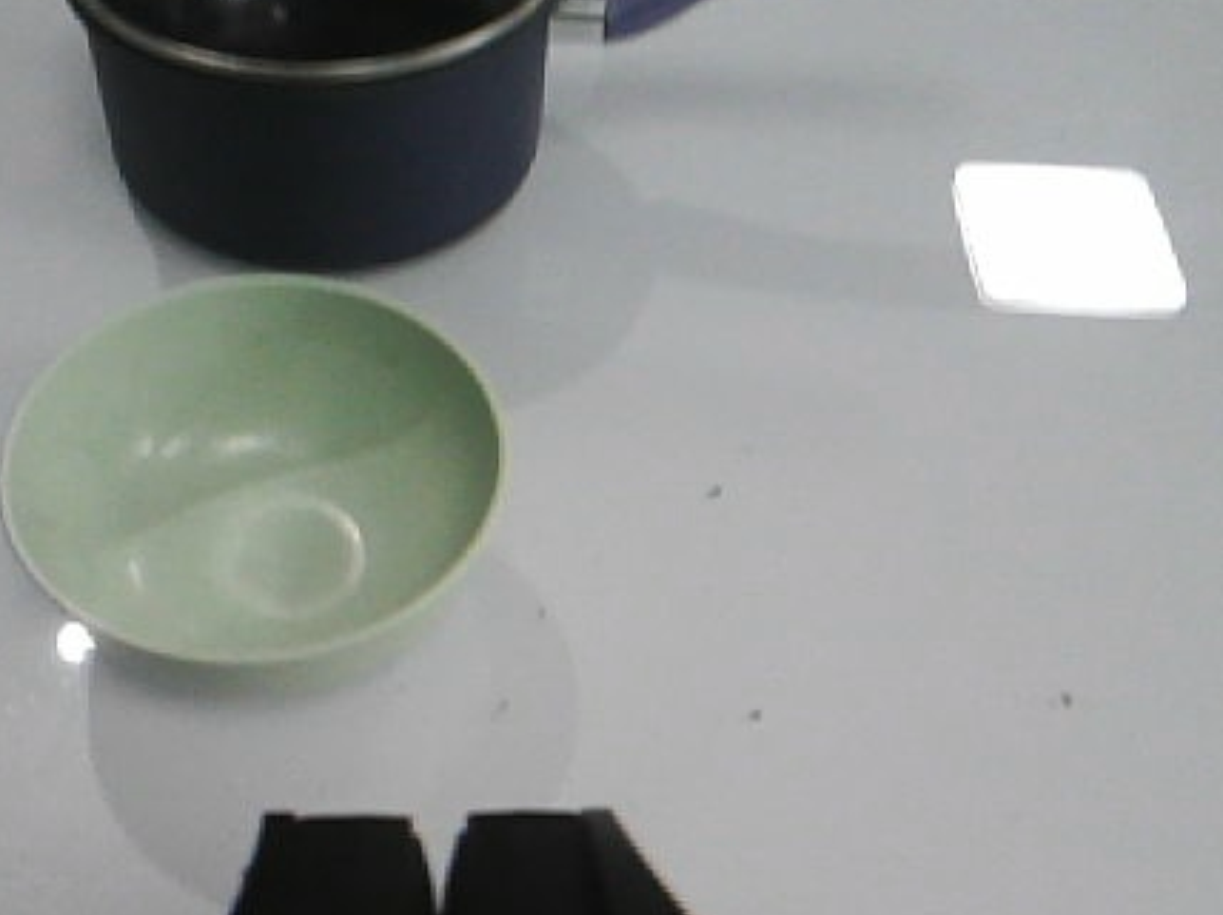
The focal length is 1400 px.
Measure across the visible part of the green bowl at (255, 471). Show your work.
Physical size: about 13.5 cm
Opposite edges: (1, 471), (500, 471)
Apparent size = 500 - 1 = 499 px
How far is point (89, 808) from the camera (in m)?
0.38
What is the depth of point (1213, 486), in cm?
44.6
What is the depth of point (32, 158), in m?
0.53
